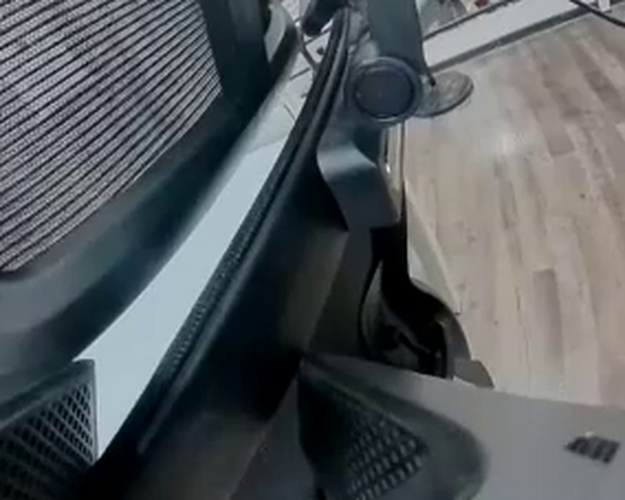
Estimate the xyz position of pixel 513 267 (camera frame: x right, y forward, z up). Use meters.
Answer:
(0.629, 1.041, -0.067)

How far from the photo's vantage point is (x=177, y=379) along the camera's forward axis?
3.41 inches

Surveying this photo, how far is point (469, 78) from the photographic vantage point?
5.573 ft

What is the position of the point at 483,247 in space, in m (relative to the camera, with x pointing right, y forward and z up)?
(0.577, 1.143, -0.003)

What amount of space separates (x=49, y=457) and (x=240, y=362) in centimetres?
6.3

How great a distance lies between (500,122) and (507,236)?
606 millimetres

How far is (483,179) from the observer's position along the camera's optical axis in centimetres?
129.9

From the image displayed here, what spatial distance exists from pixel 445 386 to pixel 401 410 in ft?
0.052

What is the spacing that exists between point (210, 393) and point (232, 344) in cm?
1.6

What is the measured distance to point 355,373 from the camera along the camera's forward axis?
0.329 ft

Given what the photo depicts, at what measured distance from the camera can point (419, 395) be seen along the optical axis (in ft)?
0.285

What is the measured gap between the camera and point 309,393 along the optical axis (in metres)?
0.108

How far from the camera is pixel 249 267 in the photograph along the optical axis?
0.103 meters

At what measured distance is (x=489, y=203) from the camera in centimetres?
121.9

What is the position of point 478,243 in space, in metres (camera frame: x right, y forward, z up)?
(0.571, 1.163, 0.012)

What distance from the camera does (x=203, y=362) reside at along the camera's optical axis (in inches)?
3.62
